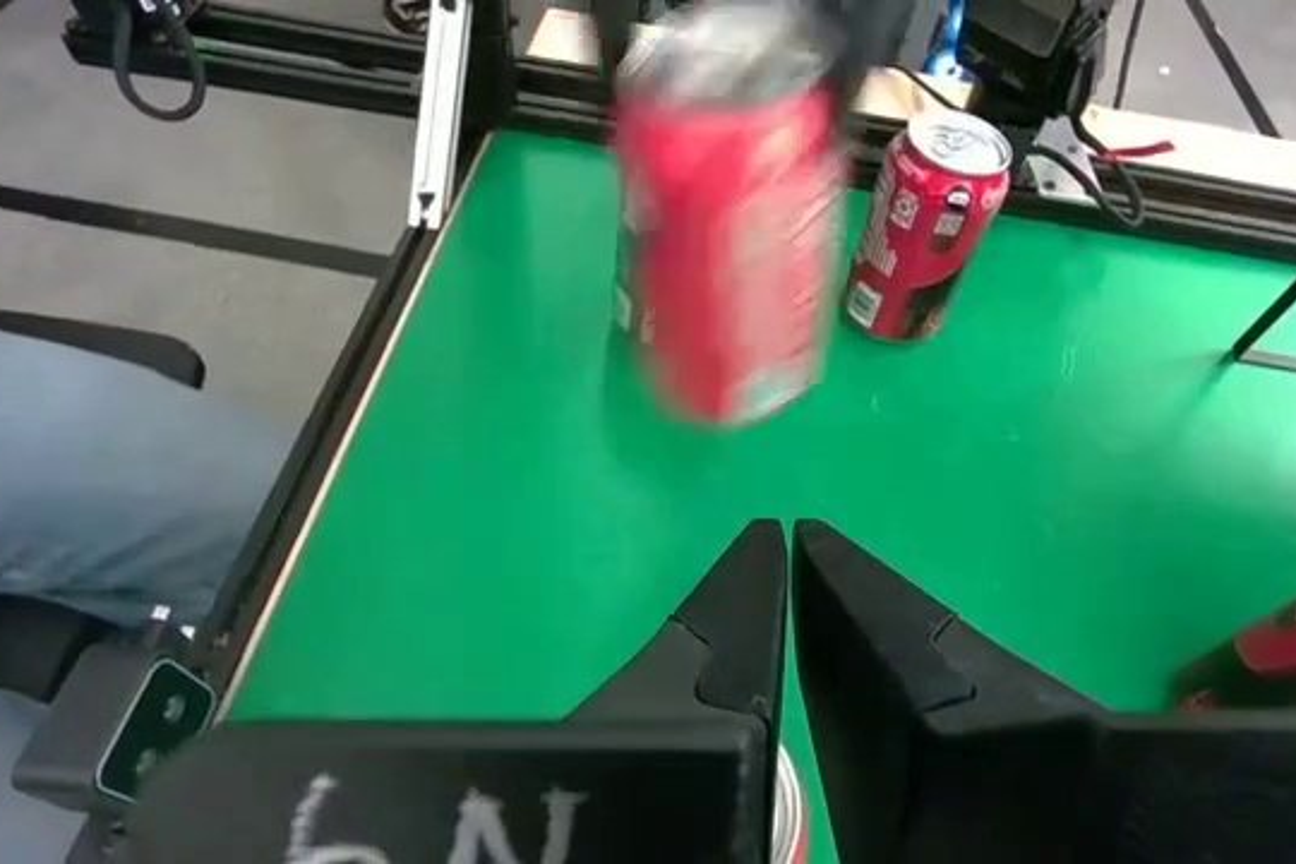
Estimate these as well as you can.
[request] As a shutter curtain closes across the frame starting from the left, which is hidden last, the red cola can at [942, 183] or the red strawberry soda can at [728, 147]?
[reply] the red cola can
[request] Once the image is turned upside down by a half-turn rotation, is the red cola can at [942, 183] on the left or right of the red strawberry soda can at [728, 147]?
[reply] left
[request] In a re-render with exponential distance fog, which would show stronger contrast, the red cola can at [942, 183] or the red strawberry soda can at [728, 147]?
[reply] the red strawberry soda can
